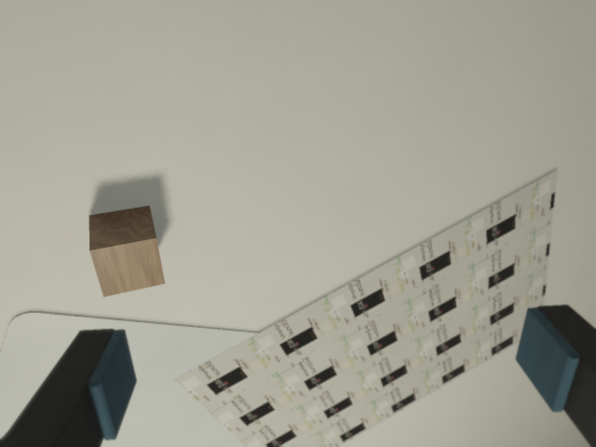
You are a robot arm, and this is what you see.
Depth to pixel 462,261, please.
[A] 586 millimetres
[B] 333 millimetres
[B] 333 millimetres
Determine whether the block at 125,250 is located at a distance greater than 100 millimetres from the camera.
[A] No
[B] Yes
[B] Yes
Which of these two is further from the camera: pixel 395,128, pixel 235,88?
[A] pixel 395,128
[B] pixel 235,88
[A] pixel 395,128
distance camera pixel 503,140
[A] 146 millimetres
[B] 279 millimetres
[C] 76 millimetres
[B] 279 millimetres
